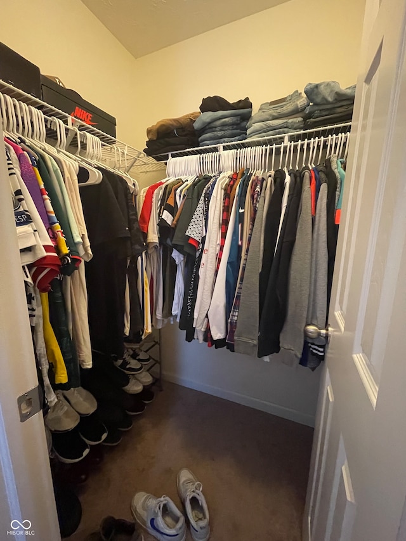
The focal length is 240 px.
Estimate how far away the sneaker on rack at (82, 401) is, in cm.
123.5
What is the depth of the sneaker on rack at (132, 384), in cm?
159.7
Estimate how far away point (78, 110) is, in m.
1.106
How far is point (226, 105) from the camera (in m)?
1.281
